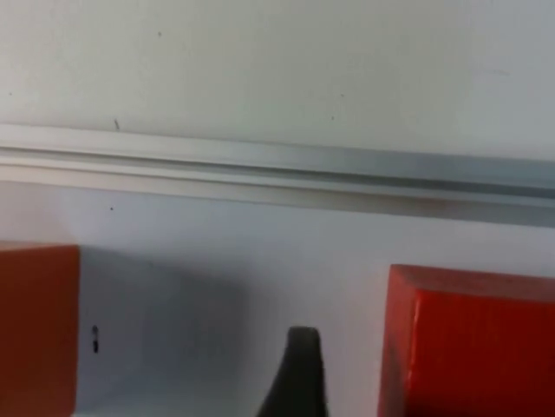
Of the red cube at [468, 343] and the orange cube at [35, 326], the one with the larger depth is the orange cube.
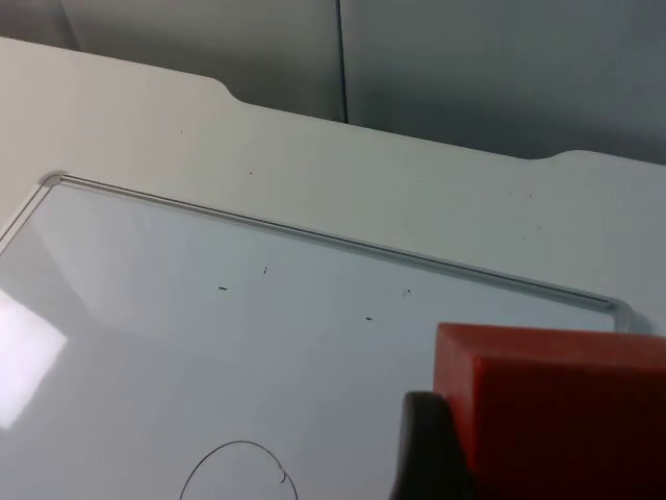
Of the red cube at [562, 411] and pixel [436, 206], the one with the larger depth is pixel [436, 206].
